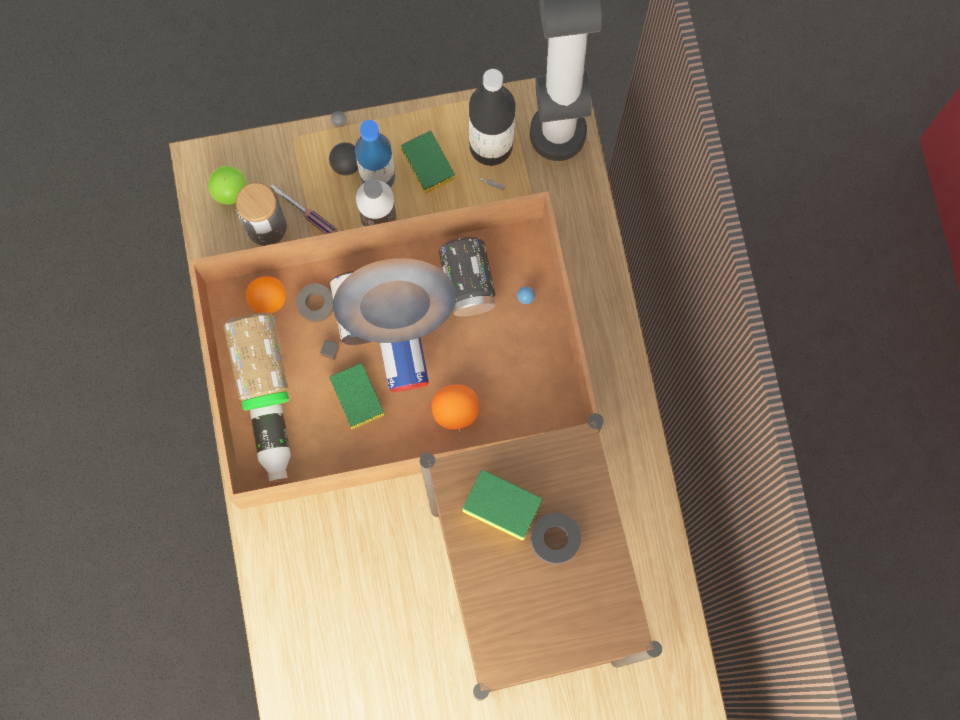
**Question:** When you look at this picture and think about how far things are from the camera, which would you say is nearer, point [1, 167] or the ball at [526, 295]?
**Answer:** The ball at [526, 295] is nearer.

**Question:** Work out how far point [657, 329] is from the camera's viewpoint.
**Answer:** Point [657, 329] sits about 3.1 metres away.

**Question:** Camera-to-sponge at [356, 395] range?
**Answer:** 2.6 metres.

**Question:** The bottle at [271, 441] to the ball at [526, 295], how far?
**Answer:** Close to 0.5 metres.

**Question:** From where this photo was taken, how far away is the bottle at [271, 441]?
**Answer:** 2.6 metres from the camera.

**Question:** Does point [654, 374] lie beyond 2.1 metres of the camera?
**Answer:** yes

